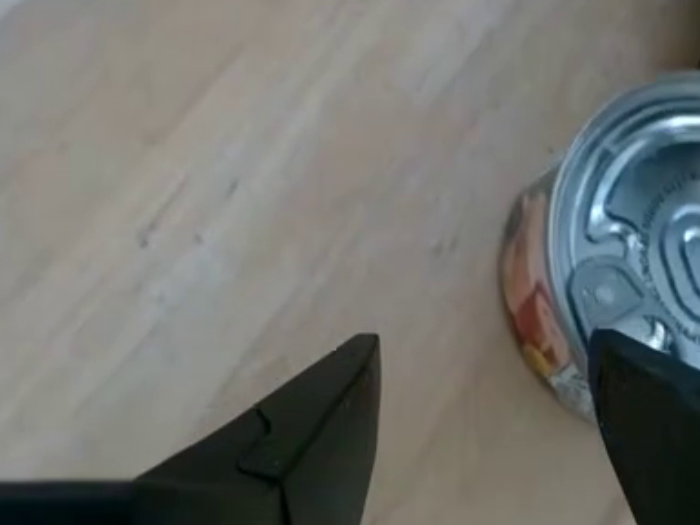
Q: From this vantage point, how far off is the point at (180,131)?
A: roughly 145mm
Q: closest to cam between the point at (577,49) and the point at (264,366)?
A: the point at (264,366)
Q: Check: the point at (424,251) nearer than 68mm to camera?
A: no
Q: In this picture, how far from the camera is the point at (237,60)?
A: roughly 149mm
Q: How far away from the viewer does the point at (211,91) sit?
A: roughly 147mm
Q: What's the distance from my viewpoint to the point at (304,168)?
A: roughly 146mm
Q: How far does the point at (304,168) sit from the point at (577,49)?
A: roughly 86mm
